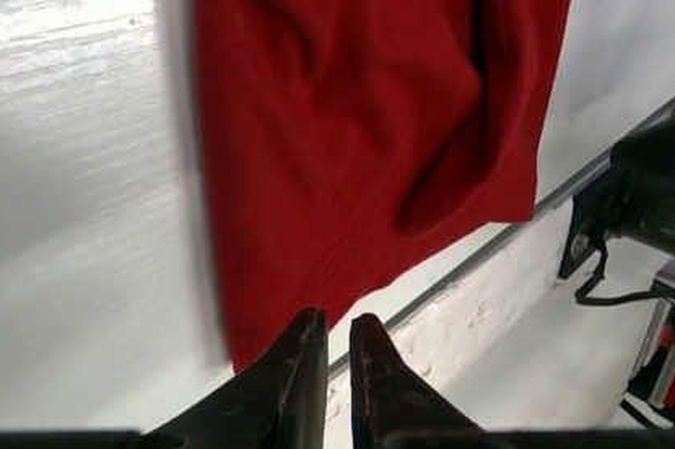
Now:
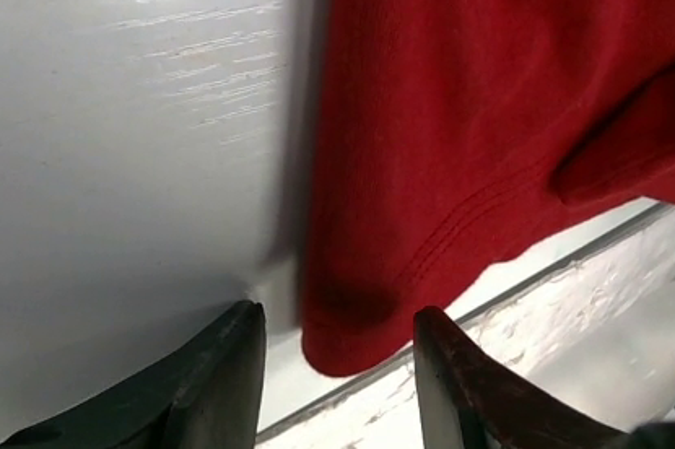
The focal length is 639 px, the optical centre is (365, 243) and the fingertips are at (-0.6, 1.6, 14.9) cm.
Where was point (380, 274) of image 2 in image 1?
[277, 307]
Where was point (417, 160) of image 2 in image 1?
[282, 223]
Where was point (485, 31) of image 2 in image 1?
[309, 134]
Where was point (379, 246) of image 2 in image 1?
[271, 286]
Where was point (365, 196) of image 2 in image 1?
[251, 252]
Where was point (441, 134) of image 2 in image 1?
[299, 203]
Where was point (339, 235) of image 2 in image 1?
[240, 282]
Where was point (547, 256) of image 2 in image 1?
[421, 280]
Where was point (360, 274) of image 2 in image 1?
[262, 309]
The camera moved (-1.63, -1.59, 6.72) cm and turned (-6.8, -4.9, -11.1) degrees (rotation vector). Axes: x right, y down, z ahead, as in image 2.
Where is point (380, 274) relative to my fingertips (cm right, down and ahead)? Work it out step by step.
Same point in image 1: (277, 307)
Lens distortion: small
Without the rotation = (277, 307) rotated by (6.8, 4.9, 11.1) degrees = (329, 218)
Parallax in y = 218 − 274 = -56 px
Pixels from centre = 218 − 243 = -25 px
Depth = (focal length × move down − pixels from centre × move ahead) ÷ parallax = (639 × (-1.59) − (-25) × 6.72) ÷ (-56) = (-1016.01 − (-168)) ÷ (-56) = -848.01 ÷ (-56) = 15.1 cm
Right of the camera = (x − centre x) × depth ÷ focal length = (380 − 365) × 15.1 ÷ 639 = 0.4 cm
Down from the camera = (y − centre y) × depth ÷ focal length = (274 − 243) × 15.1 ÷ 639 = 0.7 cm
From the fingertips = (right, down, depth) − fingertips = (0.4, 0.7, 15.1) − (-0.6, 1.6, 14.9) = (1.0, -0.9, 0.2) cm
Would closing now pinch that exact spot? maybe
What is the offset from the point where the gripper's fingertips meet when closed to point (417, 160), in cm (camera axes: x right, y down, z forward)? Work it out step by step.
Same point in image 1: (282, 223)
Lens distortion: small
Without the rotation = (282, 223) rotated by (6.8, 4.9, 11.1) degrees = (349, 137)
Parallax in x = 349 − 417 = -68 px
Pixels from centre = 349 − 365 = -16 px
Depth = (focal length × move right − pixels from centre × move ahead) ÷ parallax = (639 × (-1.63) − (-16) × 6.72) ÷ (-68) = (-1041.57 − (-107.52)) ÷ (-68) = -934.05 ÷ (-68) = 13.7 cm
Right of the camera = (x − centre x) × depth ÷ focal length = (417 − 365) × 13.7 ÷ 639 = 1.1 cm
Down from the camera = (y − centre y) × depth ÷ focal length = (160 − 243) × 13.7 ÷ 639 = -1.8 cm
From the fingertips = (right, down, depth) − fingertips = (1.1, -1.8, 13.7) − (-0.6, 1.6, 14.9) = (1.7, -3.4, -1.2) cm
Would closing now pinch that exact spot? no
